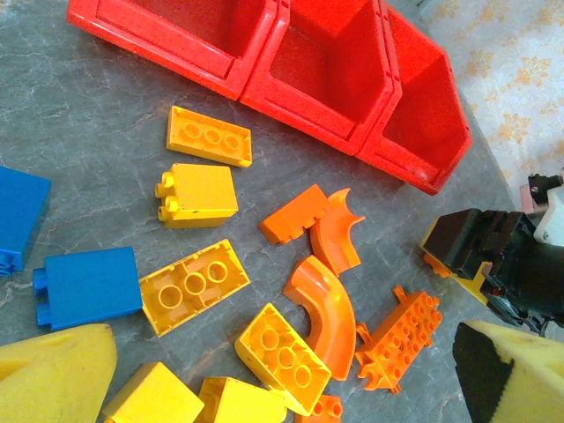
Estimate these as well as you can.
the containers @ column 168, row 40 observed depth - 23.5 centimeters
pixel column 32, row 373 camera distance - 6.9 centimeters
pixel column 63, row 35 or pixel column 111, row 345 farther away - Pixel column 63, row 35
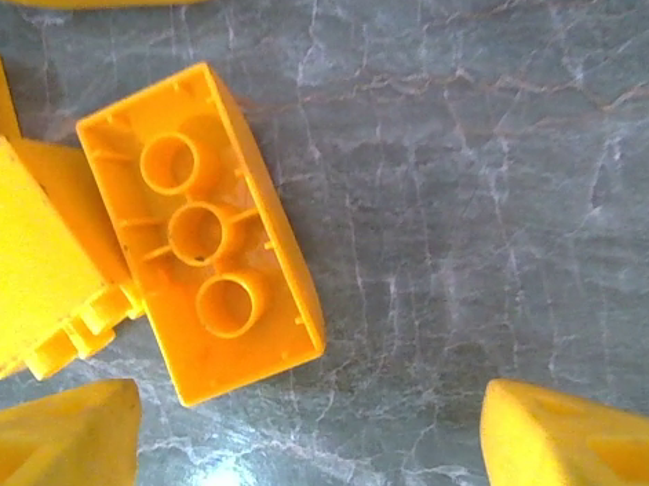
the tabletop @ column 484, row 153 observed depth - 12.3 centimeters
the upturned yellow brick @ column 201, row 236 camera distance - 11.7 centimeters
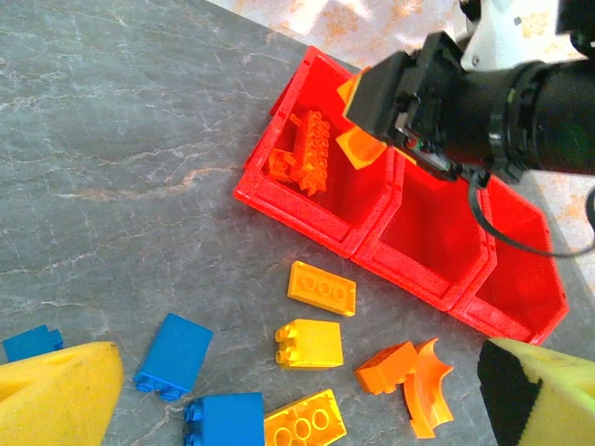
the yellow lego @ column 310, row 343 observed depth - 26.9 centimeters
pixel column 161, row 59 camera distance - 37.0 centimeters
